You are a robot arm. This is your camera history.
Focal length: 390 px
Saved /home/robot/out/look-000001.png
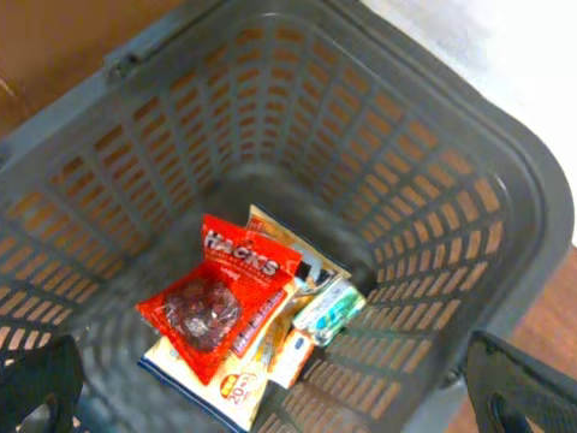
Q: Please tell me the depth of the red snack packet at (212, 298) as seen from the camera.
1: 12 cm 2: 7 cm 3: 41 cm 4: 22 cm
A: 3: 41 cm
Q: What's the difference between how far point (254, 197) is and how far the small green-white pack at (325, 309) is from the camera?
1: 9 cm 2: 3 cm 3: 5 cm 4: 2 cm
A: 1: 9 cm
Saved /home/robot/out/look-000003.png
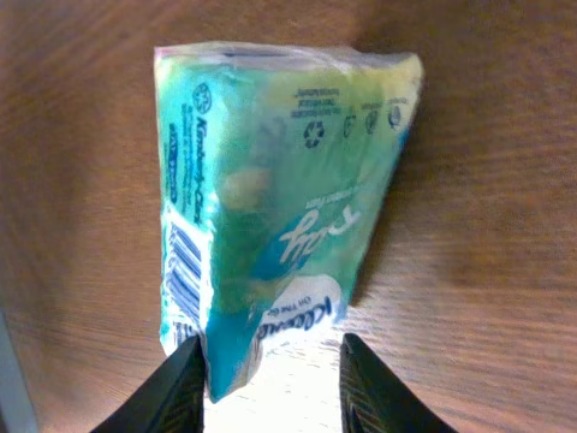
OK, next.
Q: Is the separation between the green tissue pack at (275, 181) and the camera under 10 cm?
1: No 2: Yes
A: 2: Yes
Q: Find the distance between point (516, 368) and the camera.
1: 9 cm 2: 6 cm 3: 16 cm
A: 1: 9 cm
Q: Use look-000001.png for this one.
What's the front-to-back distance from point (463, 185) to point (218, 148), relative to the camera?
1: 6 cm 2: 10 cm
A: 2: 10 cm
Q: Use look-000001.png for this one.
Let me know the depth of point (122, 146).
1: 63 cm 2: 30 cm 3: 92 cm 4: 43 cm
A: 2: 30 cm
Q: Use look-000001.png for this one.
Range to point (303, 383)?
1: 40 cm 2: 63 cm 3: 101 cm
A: 1: 40 cm
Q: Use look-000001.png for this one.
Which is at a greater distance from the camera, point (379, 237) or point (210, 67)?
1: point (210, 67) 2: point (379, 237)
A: 2: point (379, 237)
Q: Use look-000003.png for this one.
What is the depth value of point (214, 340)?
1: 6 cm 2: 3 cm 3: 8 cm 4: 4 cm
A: 3: 8 cm
